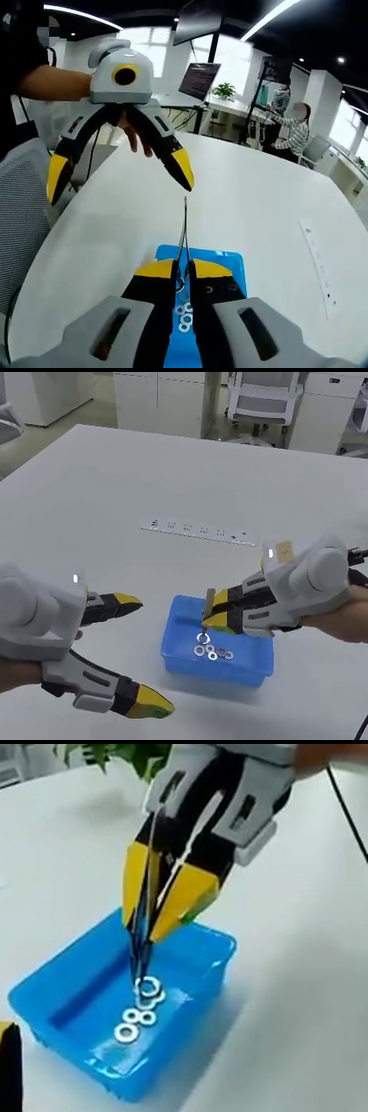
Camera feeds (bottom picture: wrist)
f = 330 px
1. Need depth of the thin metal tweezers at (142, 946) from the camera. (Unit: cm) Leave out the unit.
18.8
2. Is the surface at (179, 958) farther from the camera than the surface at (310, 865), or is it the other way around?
surface at (310, 865)
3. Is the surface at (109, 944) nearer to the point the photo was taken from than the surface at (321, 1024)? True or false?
false
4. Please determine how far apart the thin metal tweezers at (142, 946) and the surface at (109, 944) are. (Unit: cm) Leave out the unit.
14.2
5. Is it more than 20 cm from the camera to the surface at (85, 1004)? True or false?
true
